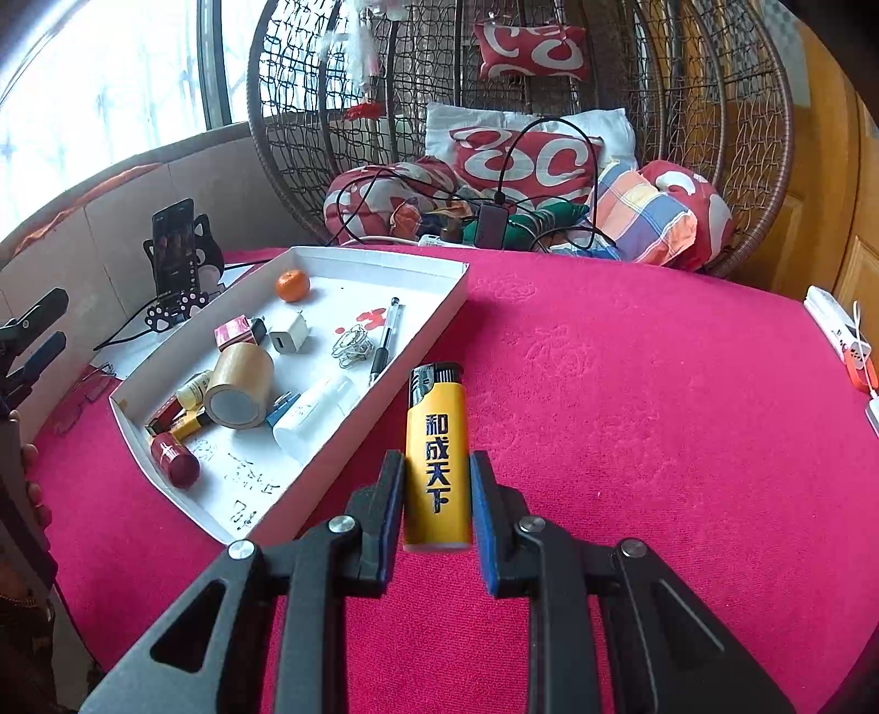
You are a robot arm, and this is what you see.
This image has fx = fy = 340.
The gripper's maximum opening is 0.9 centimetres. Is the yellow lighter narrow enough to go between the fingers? No.
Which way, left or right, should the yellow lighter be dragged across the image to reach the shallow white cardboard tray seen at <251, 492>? Left.
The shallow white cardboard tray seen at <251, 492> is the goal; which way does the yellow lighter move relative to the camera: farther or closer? Farther.
